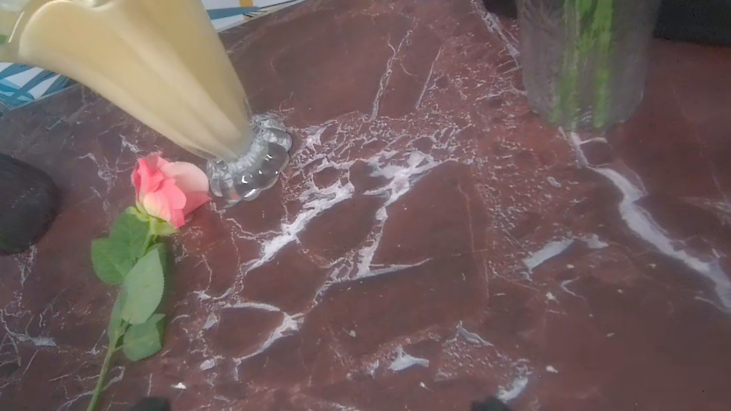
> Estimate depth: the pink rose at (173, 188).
Roughly 16.1 inches.
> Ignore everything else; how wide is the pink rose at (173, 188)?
That'd be about 2.7 inches.
